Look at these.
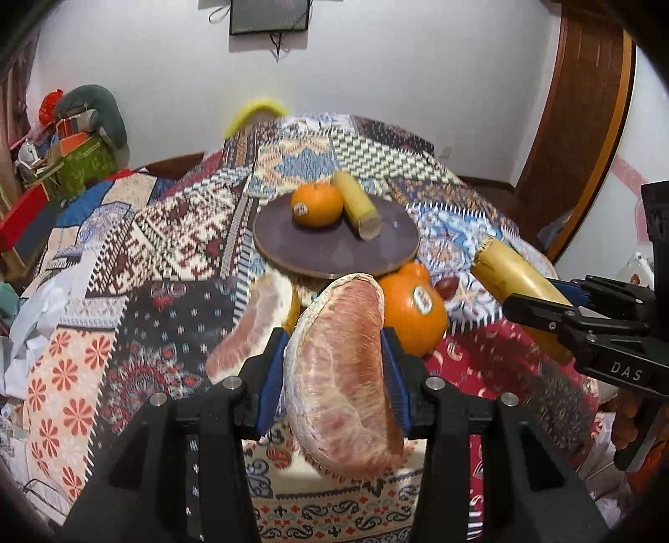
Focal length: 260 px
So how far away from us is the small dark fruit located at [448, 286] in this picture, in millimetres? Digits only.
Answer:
235
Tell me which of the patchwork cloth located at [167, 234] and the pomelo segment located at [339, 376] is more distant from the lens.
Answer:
patchwork cloth
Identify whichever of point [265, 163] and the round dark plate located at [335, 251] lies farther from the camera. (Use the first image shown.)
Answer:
point [265, 163]
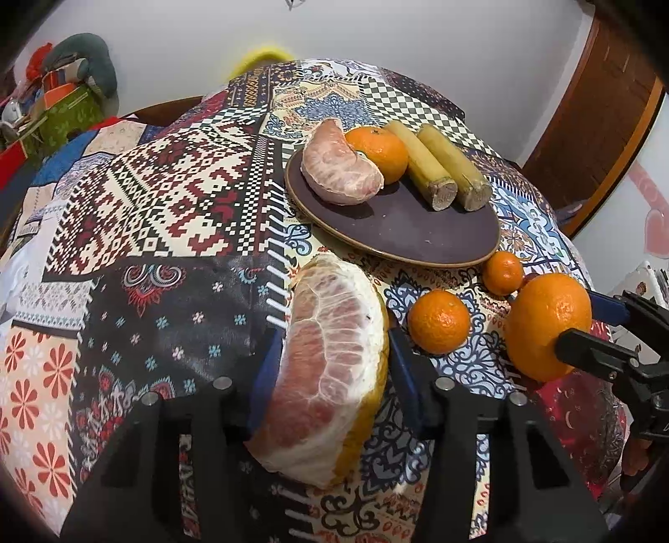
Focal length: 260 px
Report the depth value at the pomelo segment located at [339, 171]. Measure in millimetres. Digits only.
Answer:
174
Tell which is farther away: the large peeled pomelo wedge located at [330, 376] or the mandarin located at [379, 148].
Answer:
mandarin
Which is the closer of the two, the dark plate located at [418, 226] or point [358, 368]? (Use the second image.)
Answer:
point [358, 368]
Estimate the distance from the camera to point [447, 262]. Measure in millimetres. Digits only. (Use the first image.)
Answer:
278
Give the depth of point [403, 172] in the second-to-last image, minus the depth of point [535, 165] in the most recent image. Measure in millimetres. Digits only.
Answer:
-1042
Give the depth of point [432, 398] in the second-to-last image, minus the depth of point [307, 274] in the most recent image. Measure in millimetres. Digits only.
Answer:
-70
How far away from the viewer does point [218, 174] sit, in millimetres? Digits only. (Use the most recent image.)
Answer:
179
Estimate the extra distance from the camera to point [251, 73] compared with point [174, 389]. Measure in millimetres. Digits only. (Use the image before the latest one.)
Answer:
870
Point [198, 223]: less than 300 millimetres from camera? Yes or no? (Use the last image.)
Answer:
yes
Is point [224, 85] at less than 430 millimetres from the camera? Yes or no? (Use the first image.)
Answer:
no
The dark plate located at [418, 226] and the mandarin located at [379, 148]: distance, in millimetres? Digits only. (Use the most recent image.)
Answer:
70
